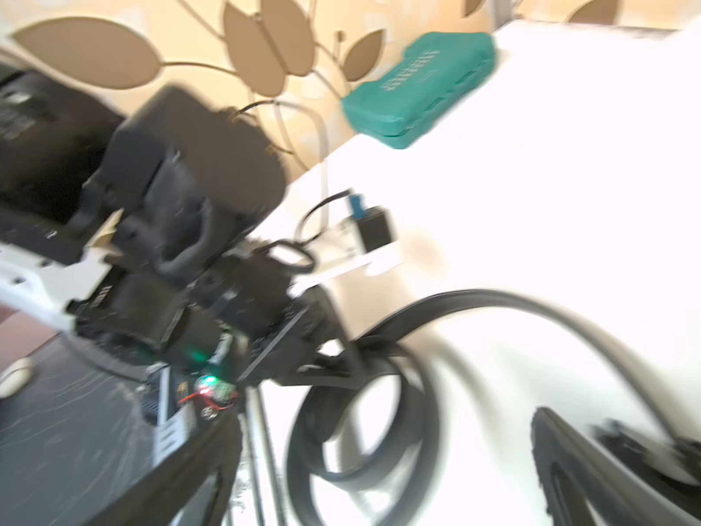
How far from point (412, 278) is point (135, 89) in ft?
1.695

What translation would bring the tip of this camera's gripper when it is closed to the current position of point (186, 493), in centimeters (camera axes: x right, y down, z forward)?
(-5.0, 0.3, -1.8)

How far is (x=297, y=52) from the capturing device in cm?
54.2

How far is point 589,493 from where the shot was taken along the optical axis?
0.064m

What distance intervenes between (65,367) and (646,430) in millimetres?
794

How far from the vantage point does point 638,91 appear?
1.093 ft

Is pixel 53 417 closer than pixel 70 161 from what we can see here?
No

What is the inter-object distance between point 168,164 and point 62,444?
50.6cm

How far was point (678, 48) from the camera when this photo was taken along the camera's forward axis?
34.2 cm

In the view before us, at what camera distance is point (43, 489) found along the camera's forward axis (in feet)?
1.358

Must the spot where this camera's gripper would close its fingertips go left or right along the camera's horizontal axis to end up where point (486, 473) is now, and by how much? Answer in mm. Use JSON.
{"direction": "right", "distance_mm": 91}

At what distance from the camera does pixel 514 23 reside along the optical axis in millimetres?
572

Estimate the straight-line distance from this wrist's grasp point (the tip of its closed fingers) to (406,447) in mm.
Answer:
173

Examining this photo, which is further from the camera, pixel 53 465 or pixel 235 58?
pixel 235 58

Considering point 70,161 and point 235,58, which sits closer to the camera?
point 70,161

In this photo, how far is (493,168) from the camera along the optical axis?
1.222ft

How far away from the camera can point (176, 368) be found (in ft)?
1.236

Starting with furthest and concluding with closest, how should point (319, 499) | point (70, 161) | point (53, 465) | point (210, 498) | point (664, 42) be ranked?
point (53, 465) → point (664, 42) → point (319, 499) → point (70, 161) → point (210, 498)

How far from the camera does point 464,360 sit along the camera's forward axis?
26.0 centimetres

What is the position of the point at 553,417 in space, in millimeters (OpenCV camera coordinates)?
(59, 42, 81)

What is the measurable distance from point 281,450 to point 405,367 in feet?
0.468

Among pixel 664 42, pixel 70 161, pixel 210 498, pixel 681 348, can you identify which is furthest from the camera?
pixel 664 42

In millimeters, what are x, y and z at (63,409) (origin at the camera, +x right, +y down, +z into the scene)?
(-430, 207, 494)

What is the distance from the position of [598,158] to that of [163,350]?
52.9cm

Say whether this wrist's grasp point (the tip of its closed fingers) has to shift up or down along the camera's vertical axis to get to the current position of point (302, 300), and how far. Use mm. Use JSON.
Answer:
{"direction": "up", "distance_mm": 24}

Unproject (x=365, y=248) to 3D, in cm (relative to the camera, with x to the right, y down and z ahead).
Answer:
(1.4, -1.1, 25.1)

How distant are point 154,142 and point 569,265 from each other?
1.067 ft
